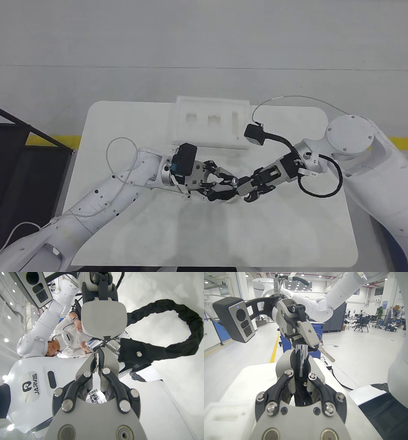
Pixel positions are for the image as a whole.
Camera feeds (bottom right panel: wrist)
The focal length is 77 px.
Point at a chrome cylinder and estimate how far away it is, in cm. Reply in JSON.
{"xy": [301, 357], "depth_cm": 11.8}
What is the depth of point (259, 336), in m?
4.369
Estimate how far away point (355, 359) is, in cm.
185.8
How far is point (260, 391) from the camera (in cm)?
38.1
